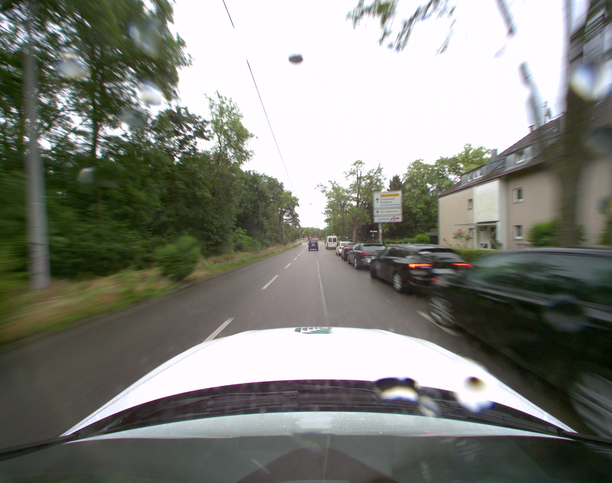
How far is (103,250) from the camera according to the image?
1143 centimetres

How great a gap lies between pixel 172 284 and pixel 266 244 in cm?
4455

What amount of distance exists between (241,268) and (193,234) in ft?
34.2

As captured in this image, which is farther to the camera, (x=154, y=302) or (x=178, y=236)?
(x=178, y=236)

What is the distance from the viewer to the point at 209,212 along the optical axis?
21066mm

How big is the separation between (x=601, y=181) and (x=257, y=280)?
698 inches

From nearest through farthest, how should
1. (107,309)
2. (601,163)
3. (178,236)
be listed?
(107,309)
(601,163)
(178,236)

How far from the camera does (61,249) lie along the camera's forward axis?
9.63m

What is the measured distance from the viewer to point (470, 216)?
68.9 feet

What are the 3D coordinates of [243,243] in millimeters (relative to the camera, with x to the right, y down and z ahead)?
(-10199, 476, 34842)

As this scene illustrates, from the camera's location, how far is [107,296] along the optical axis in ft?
19.1

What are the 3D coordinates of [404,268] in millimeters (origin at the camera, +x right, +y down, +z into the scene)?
(2593, 778, 6297)

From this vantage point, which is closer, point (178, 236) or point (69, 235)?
point (69, 235)

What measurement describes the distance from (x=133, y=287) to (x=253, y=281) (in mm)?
3740

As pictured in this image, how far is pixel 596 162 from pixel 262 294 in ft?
58.7

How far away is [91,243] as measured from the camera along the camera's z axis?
1095cm

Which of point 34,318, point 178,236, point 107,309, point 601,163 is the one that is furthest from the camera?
point 178,236

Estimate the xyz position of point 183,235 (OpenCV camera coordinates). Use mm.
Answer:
(-10277, -359, 18609)

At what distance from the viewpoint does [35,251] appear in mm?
8965

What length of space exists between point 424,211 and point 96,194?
41.2 m

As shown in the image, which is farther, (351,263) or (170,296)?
(351,263)

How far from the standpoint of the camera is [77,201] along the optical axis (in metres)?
13.6

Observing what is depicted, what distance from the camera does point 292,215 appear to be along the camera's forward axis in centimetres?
7678
